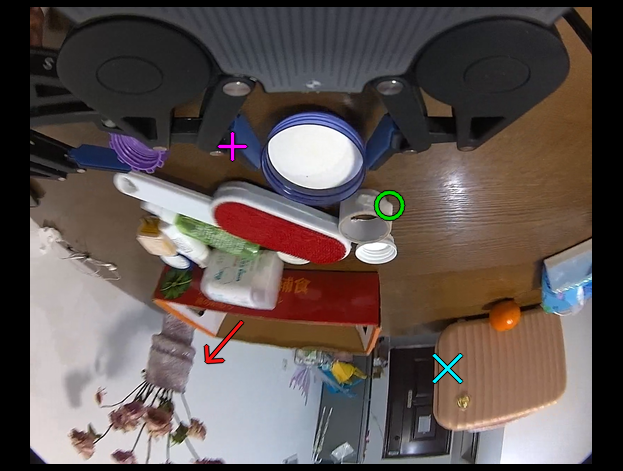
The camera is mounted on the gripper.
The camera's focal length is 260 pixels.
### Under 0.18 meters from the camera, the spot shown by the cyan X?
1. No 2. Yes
1

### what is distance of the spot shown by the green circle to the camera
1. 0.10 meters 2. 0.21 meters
2

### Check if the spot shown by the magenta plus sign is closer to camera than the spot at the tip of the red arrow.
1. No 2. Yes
2

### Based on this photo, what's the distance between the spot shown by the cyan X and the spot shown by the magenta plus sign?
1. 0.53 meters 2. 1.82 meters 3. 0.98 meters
1

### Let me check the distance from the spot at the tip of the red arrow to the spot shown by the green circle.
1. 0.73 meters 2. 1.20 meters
2

